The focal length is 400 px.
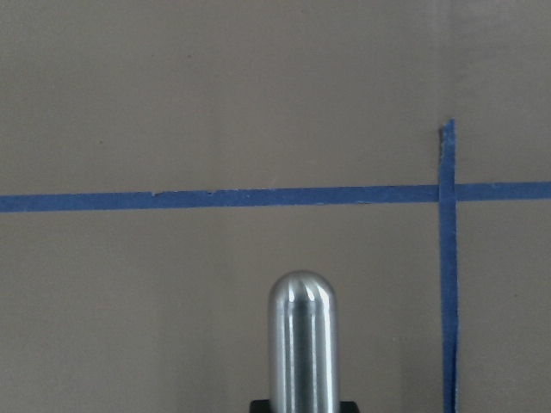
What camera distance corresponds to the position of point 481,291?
22.9 centimetres

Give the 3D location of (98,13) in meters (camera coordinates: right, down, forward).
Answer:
(-0.102, -0.113, 0.230)

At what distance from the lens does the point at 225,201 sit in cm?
23.2

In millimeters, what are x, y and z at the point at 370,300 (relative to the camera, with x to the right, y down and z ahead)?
(55, 53, 231)

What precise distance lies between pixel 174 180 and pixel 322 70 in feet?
0.347

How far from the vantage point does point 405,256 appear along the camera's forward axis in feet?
0.755

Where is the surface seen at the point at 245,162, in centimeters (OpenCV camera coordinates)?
(-1.7, -2.7, 23.1)

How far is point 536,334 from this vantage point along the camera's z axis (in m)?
0.229

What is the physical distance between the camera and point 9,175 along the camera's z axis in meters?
0.234

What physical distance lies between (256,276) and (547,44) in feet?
0.692

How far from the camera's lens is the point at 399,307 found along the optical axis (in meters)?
0.231

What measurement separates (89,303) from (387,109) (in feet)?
0.677

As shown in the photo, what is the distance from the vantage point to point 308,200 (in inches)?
9.07

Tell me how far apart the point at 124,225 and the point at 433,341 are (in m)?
0.191

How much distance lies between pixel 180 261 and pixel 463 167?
17.1 centimetres

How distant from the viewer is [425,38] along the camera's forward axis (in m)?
0.226

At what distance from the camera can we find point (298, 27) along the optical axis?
0.747 ft
